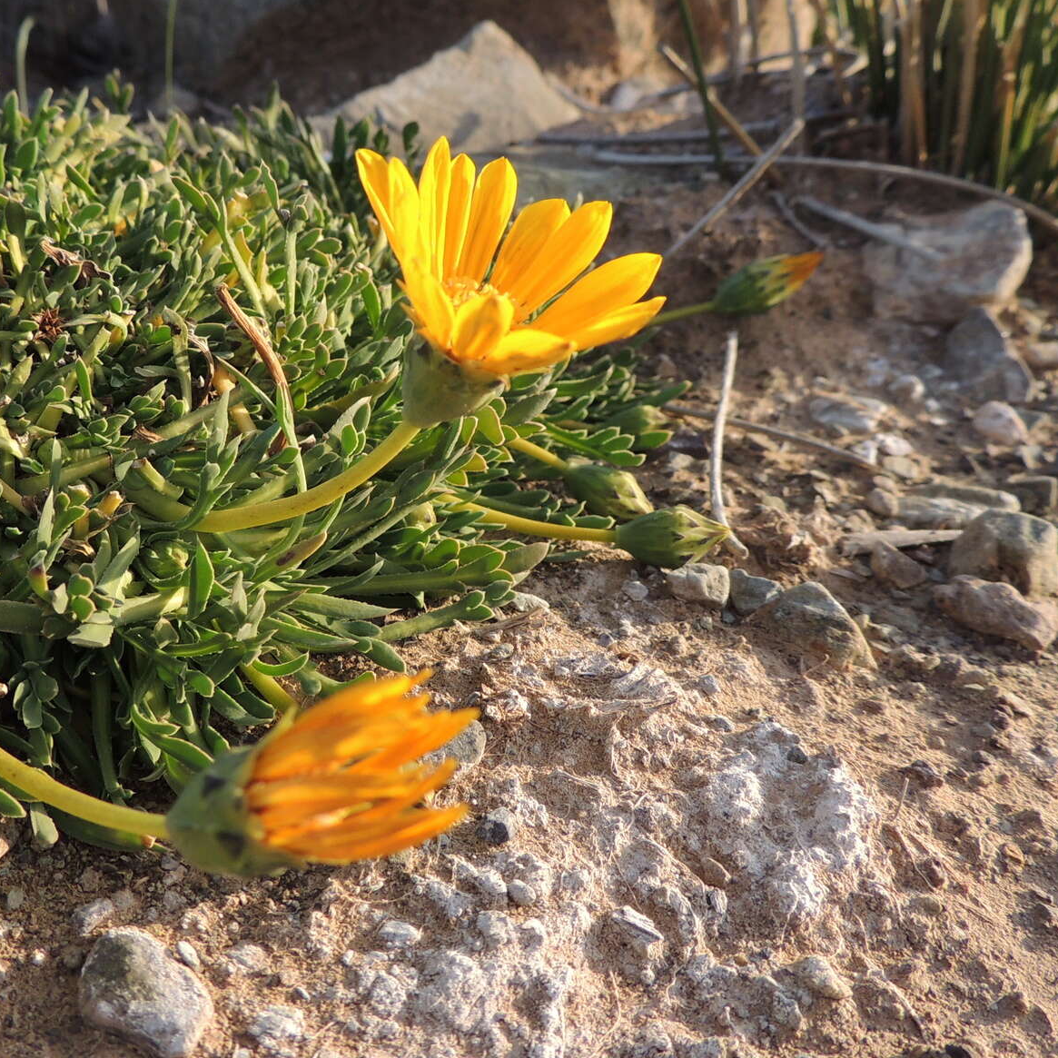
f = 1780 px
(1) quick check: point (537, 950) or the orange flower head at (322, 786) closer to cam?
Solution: The orange flower head at (322, 786)
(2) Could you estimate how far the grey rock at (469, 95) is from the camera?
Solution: Roughly 48.4 cm
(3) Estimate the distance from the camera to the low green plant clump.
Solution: Roughly 27.8 cm
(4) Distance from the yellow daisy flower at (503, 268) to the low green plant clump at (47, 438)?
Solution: Roughly 7.6 cm
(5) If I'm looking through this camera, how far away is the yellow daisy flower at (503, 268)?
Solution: Roughly 25.6 cm
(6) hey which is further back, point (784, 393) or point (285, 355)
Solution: Point (784, 393)
